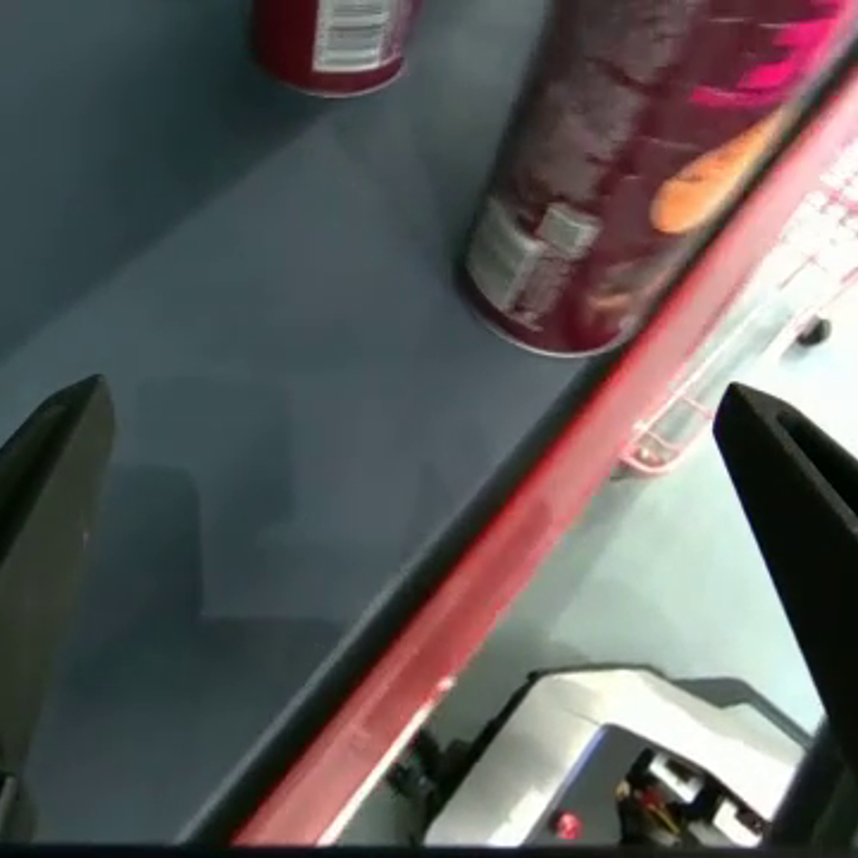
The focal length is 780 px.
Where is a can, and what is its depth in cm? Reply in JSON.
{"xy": [673, 75], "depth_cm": 16.6}
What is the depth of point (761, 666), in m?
1.228
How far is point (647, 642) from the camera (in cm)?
120.8
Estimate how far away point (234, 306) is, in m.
0.250
